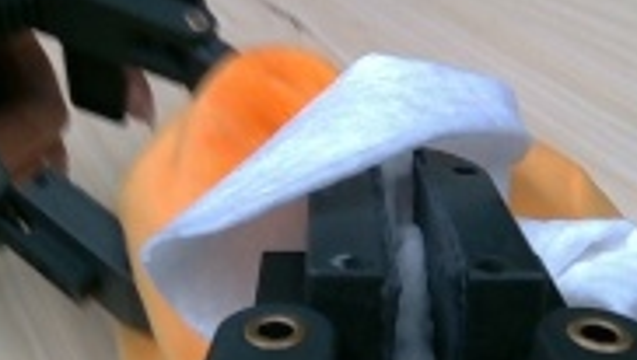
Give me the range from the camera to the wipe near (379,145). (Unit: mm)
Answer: 103 millimetres
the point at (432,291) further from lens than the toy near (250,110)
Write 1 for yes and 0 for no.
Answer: 0
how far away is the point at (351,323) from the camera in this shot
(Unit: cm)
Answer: 7.7 centimetres
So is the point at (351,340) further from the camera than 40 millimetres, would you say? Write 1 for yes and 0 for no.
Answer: 1
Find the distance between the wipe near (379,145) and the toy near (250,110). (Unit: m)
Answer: 0.062 metres
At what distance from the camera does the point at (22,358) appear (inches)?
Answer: 10.5 inches
